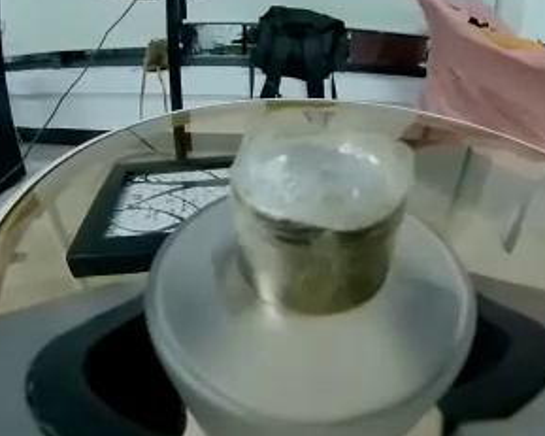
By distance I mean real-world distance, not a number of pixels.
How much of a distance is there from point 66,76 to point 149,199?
173.9 centimetres

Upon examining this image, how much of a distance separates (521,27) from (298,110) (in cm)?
164.3

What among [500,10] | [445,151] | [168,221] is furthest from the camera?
[500,10]

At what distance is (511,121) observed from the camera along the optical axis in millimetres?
690

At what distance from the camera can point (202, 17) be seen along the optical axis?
122.0 centimetres

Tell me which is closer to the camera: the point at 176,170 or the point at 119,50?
the point at 176,170

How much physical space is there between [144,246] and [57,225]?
0.133m

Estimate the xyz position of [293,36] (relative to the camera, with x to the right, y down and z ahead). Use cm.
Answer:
(8.1, -78.9, 107.2)

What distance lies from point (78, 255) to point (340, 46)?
1380mm

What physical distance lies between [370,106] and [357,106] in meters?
0.027

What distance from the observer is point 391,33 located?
121.7cm

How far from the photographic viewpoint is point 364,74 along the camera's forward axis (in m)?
1.375

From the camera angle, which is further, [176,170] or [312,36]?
[312,36]

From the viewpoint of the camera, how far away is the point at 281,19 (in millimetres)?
1068

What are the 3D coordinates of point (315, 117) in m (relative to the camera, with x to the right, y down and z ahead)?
(0.073, -0.168, 0.457)

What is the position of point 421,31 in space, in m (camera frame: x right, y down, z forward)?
(0.823, -0.981, 1.189)

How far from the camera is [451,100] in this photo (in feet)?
2.824

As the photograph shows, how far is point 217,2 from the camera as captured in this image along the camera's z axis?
1.169 meters

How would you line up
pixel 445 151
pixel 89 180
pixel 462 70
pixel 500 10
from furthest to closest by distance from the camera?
pixel 500 10 > pixel 462 70 > pixel 445 151 > pixel 89 180

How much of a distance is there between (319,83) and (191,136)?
100.3cm

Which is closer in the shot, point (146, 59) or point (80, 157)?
point (80, 157)

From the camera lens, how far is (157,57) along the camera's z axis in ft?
4.007

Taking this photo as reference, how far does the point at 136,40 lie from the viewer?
4.200 feet
